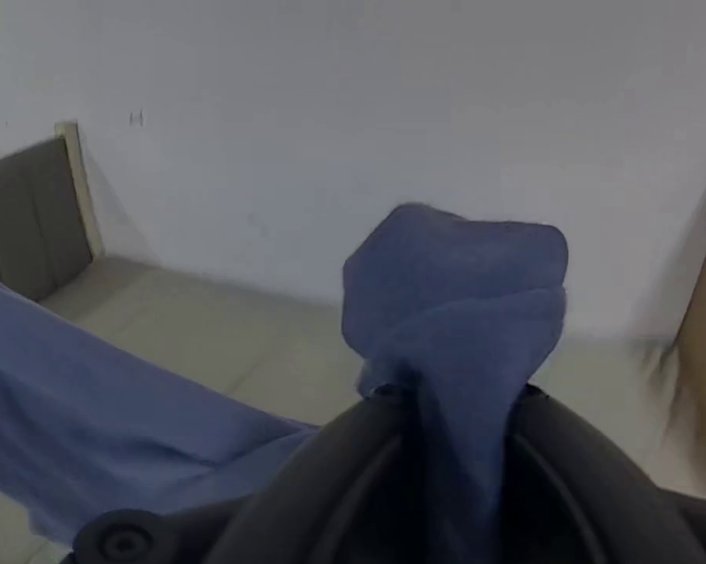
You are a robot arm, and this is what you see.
(1) i need the depth for pixel x=261, y=351
No need to be exact. Reply in plain English.
Solution: Pixel x=261, y=351 has a depth from the camera of 87 cm.
(2) i need the depth for pixel x=592, y=189
No need to be exact. Reply in plain English.
Solution: Pixel x=592, y=189 has a depth from the camera of 68 cm.
(3) i need the depth for pixel x=372, y=131
No need to be exact. Reply in plain English.
Solution: Pixel x=372, y=131 has a depth from the camera of 76 cm.
